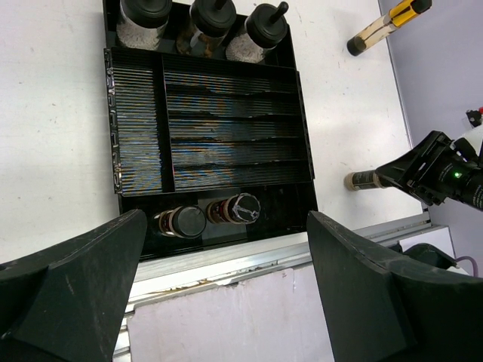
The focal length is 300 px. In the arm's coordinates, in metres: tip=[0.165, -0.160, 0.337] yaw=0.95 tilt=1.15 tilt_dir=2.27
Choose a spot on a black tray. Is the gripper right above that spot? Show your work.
Black tray: at (207, 130)
Where the gripper would land: (130, 233)
Gap right in the picture ≈ 0.110 m
Gap up in the picture ≈ 0.173 m
Picture right, in the arm's axes = (cos(yaw), sin(yaw)) = (cos(0.95), sin(0.95)) = (0.582, 0.813)
Picture up, in the arm's axes = (-sin(yaw), cos(yaw)) = (-0.813, 0.582)
Move = gap right * picture right + gap up * picture up = 0.110 * (0.582, 0.813) + 0.173 * (-0.813, 0.582) = (-0.077, 0.190) m
Goal = tip + move = (0.165, -0.160) + (-0.077, 0.190) = (0.088, 0.030) m
Distance to move = sqrt((-0.077)^2 + 0.190^2) = 0.205 m
Lined up (within 0.02 m)? 0.205 >= 0.02, so no
